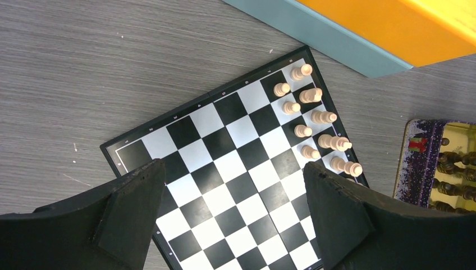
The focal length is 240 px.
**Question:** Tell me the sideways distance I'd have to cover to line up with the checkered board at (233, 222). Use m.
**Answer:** 0.003 m to the left.

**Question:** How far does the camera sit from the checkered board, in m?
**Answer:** Approximately 0.308 m.

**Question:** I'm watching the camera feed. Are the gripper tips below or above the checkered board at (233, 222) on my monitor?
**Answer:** Above.

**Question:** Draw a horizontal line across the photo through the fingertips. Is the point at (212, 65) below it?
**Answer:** No.

